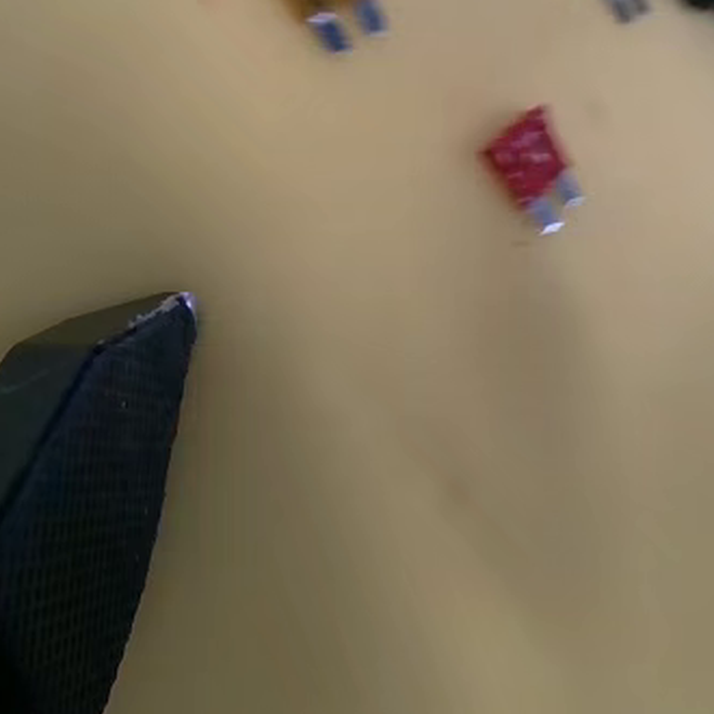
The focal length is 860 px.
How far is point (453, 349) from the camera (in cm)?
12.5
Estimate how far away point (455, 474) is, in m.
0.117
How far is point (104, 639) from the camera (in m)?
0.072
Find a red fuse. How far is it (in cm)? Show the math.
Location: (533, 161)
Edges: (510, 124), (555, 230)
Size in the image = √((555 - 510)² + (230 - 124)²) = 115 px
True size ≈ 2.0 cm
Distance = focal length × true size / size in the image = 860 × 2.0 / 115 = 15.0 cm
